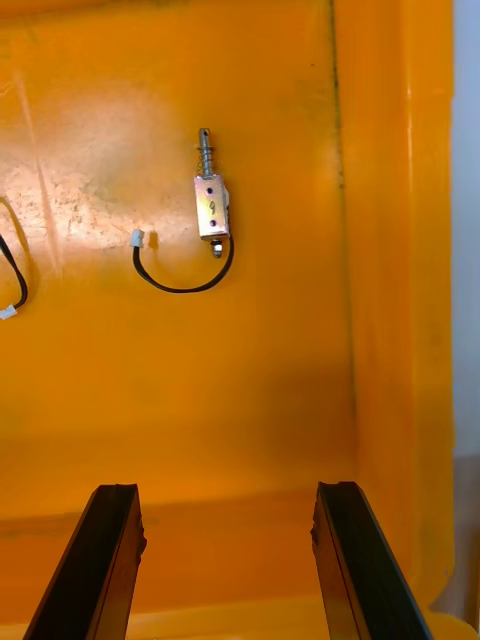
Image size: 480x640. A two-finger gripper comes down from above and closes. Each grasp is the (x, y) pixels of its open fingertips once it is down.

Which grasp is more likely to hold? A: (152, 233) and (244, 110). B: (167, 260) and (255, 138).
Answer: B

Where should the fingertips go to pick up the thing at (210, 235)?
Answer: [[175, 195], [250, 191]]

